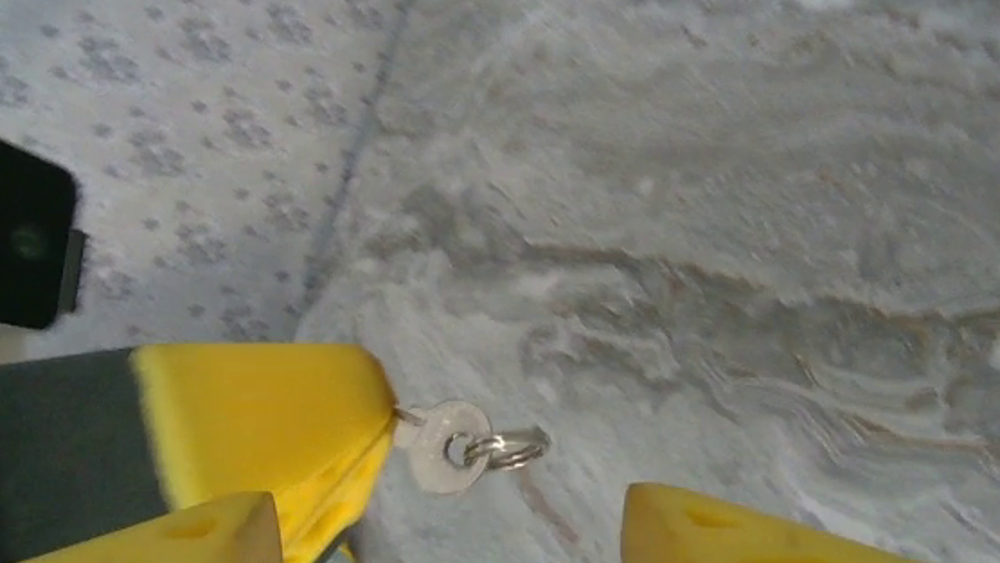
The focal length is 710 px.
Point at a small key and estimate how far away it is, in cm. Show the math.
Location: (432, 436)
Edge pixels: (443, 403), (443, 493)
Size in the image = 493 - 403 = 90 px
Physical size ≈ 1.5 cm
Depth = focal length · physical size / size in the image = 710 · 1.5 / 90 = 11.8 cm
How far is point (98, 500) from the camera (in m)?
0.108
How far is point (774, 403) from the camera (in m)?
0.262
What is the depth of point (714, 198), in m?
0.317
